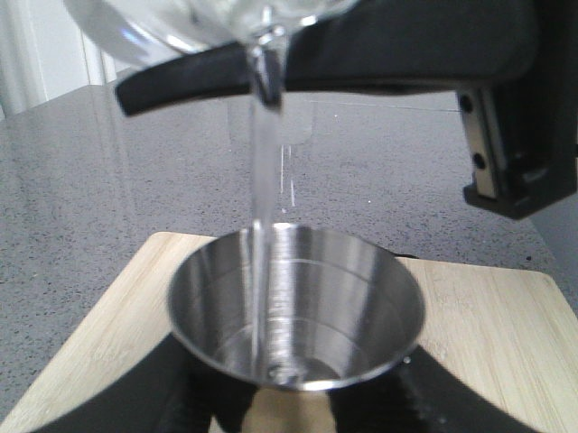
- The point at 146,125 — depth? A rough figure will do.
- I'd say 583 mm.
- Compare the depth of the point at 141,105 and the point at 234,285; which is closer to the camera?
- The point at 141,105 is the nearer one.
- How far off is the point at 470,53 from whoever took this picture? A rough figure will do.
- Looks like 79 mm.
